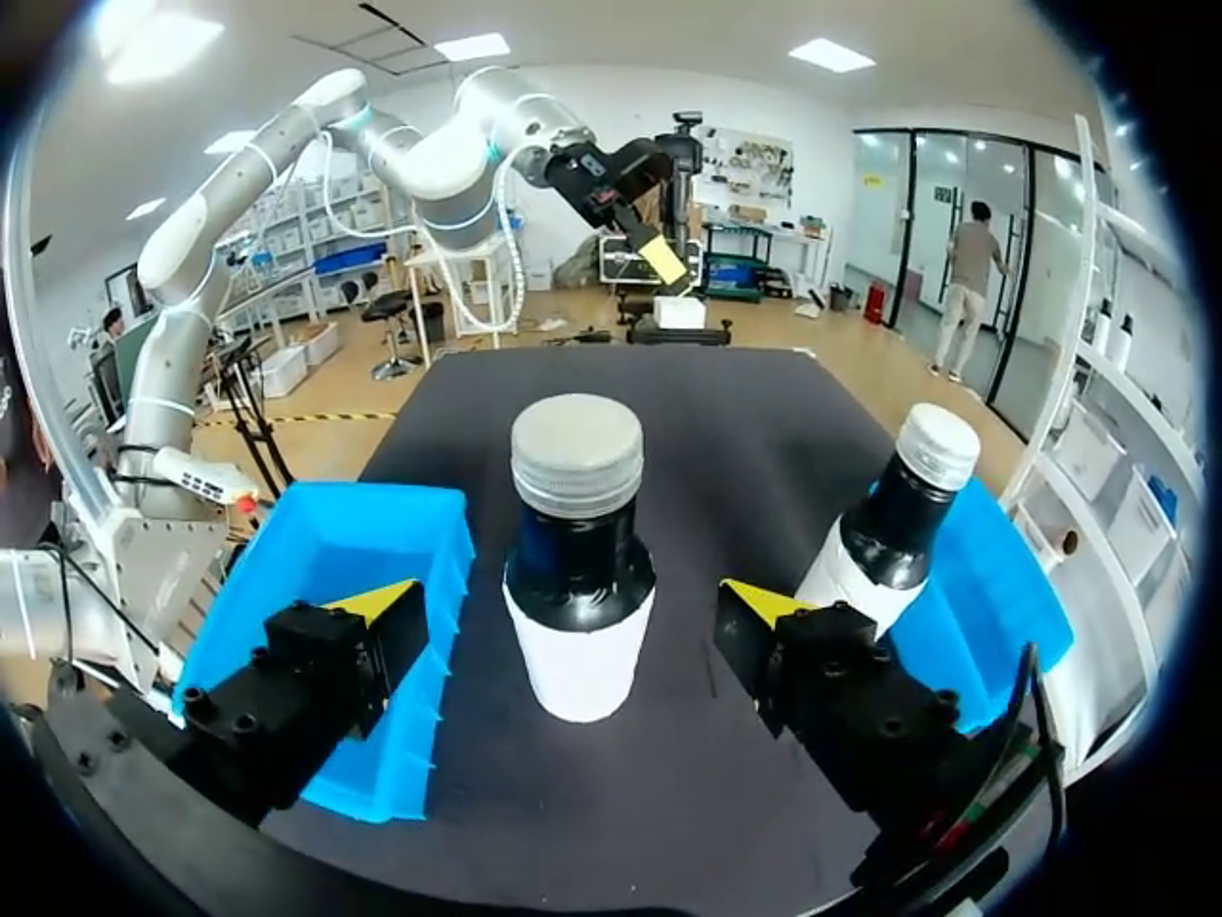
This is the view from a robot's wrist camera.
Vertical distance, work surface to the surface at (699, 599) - 0 mm.
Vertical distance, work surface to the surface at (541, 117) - 356 mm.
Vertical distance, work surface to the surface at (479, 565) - 0 mm.
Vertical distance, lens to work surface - 265 mm.
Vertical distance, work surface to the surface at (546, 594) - 143 mm.
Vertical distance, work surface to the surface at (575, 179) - 277 mm.
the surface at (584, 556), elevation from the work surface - 164 mm.
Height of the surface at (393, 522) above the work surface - 45 mm.
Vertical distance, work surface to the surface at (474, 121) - 365 mm.
